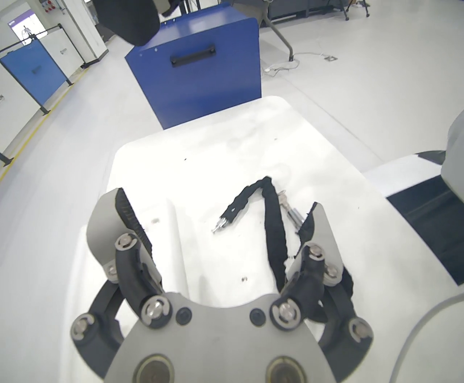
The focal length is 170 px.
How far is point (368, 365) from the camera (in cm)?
18.2
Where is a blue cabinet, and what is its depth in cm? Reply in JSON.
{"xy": [199, 71], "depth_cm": 54.1}
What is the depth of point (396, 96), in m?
1.381
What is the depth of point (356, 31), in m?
2.365
